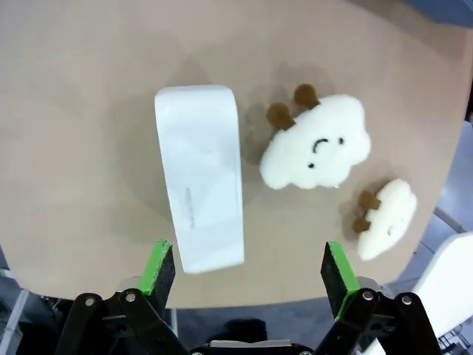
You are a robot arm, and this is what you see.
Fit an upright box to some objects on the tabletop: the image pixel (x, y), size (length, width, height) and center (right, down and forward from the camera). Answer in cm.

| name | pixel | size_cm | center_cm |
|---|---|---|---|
| white cloud plush toy | [321, 146] | [9.2, 8.4, 4.4] | [6.8, -3.4, 22.4] |

